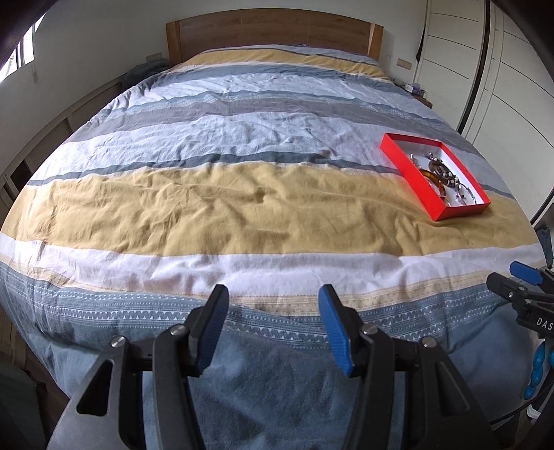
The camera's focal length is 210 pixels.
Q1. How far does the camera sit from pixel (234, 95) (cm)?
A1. about 56.0 centimeters

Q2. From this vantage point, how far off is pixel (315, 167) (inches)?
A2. about 12.7 inches

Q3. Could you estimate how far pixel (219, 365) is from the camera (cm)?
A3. about 13.1 centimeters

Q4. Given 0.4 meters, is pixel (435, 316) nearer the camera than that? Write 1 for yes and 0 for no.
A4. 1

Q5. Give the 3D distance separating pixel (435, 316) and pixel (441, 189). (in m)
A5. about 0.260 meters

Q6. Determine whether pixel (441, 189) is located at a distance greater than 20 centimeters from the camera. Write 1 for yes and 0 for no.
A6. 1

